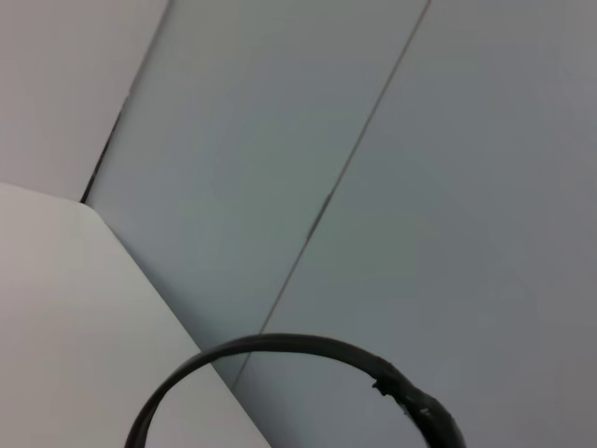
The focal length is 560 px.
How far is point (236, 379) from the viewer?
55.8 centimetres

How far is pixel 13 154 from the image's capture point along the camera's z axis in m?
0.717

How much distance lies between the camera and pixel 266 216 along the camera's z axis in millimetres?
569

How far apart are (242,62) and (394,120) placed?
23.1 cm

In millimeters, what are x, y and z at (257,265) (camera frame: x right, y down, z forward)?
(-47, 40, 566)

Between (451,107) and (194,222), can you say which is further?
(194,222)

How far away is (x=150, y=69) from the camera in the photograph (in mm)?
754

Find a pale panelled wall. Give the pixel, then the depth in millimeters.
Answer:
[392, 140], 478 millimeters

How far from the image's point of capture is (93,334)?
0.502m

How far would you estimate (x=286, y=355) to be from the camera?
0.517 meters

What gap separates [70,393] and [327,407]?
0.200 m

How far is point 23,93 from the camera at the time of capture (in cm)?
69.0

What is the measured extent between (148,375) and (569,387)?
32.6 cm

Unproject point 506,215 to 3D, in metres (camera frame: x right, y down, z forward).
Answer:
(0.139, -0.007, 0.390)

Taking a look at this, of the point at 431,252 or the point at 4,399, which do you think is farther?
the point at 431,252

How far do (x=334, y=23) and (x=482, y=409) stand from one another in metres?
0.370

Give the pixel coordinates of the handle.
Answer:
[281, 348]

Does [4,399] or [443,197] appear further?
[443,197]

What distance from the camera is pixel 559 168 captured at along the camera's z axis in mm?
371
